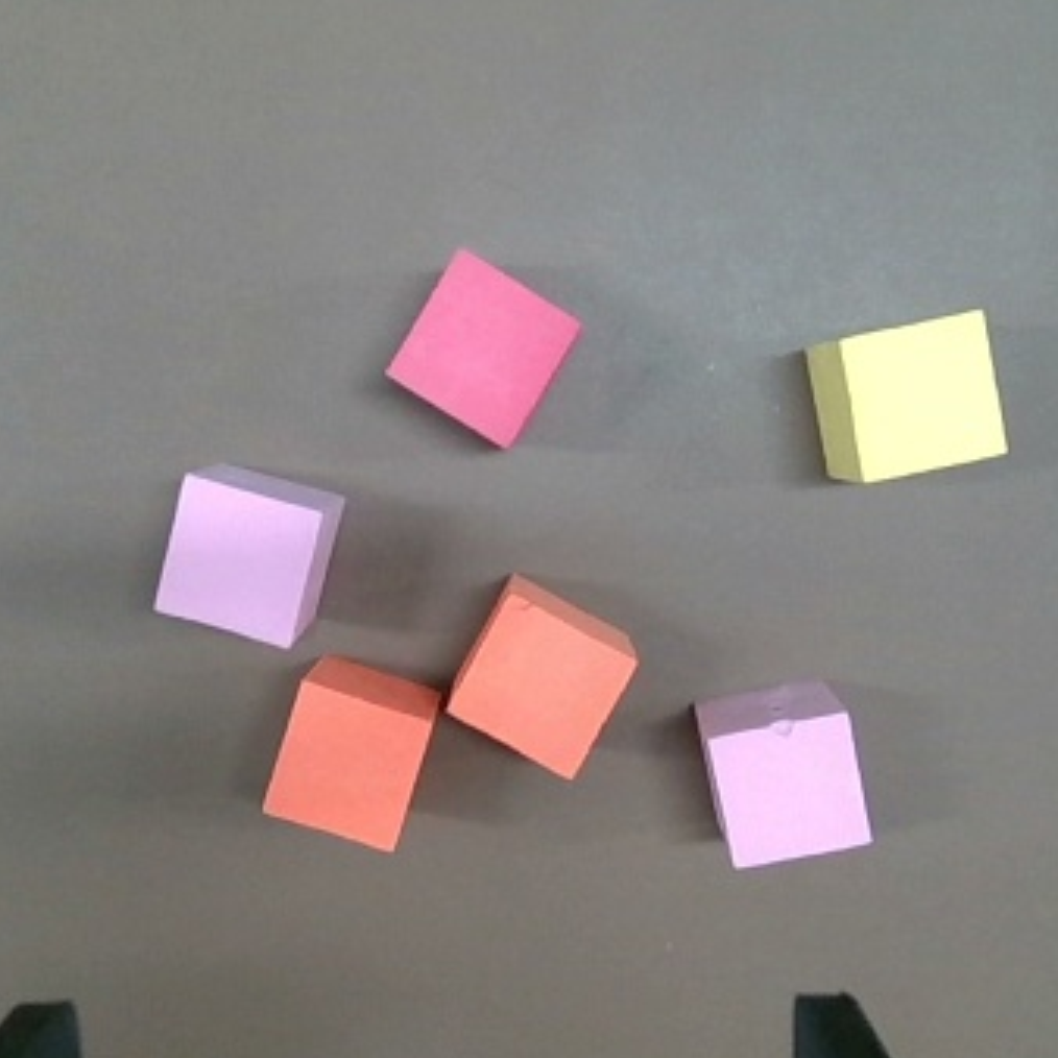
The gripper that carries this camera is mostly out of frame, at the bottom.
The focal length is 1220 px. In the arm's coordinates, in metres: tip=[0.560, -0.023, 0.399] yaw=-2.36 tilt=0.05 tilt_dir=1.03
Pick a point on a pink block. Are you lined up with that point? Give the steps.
Pink block: pixel (483, 355)
Where the gripper would land: (530, 608)
Offset right in the image: about -0.018 m
Offset up in the image: about 0.104 m
Image right, in the arm's axes = (cos(yaw), sin(yaw)) = (cos(-2.36), sin(-2.36)) = (-0.710, -0.704)
Image up, in the arm's axes = (-sin(yaw), cos(yaw)) = (0.704, -0.710)
Move = offset right * image right + offset up * image up = -0.018 * (-0.710, -0.704) + 0.104 * (0.704, -0.710) = (0.086, -0.061) m
Goal = tip + move = (0.560, -0.023) + (0.086, -0.061) = (0.646, -0.084) m
Distance to move = sqrt(0.086^2 + (-0.061)^2) = 0.105 m
Lined up (within 0.02 m)? 0.105 >= 0.02, so no
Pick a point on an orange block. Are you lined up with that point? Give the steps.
Orange block: pixel (546, 674)
Where the gripper would land: (530, 608)
Offset right in the image: about 0.006 m
Offset up in the image: about -0.028 m
Image right, in the arm's axes = (cos(yaw), sin(yaw)) = (cos(-2.36), sin(-2.36)) = (-0.710, -0.704)
Image up, in the arm's axes = (-sin(yaw), cos(yaw)) = (0.704, -0.710)
Move = offset right * image right + offset up * image up = 0.006 * (-0.710, -0.704) + (-0.028) * (0.704, -0.710) = (-0.024, 0.016) m
Goal = tip + move = (0.560, -0.023) + (-0.024, 0.016) = (0.536, -0.007) m
Distance to move = sqrt((-0.024)^2 + 0.016^2) = 0.029 m
Lined up (within 0.02 m)? 0.029 >= 0.02, so no
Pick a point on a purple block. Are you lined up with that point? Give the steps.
Purple block: pixel (780, 740)
Where the gripper would land: (530, 608)
Offset right in the image: about 0.105 m
Offset up in the image: about -0.058 m
Image right, in the arm's axes = (cos(yaw), sin(yaw)) = (cos(-2.36), sin(-2.36)) = (-0.710, -0.704)
Image up, in the arm's axes = (-sin(yaw), cos(yaw)) = (0.704, -0.710)
Move = offset right * image right + offset up * image up = 0.105 * (-0.710, -0.704) + (-0.058) * (0.704, -0.710) = (-0.115, -0.033) m
Goal = tip + move = (0.560, -0.023) + (-0.115, -0.033) = (0.445, -0.056) m
Distance to move = sqrt((-0.115)^2 + (-0.033)^2) = 0.120 m
Lined up (within 0.02 m)? 0.120 >= 0.02, so no
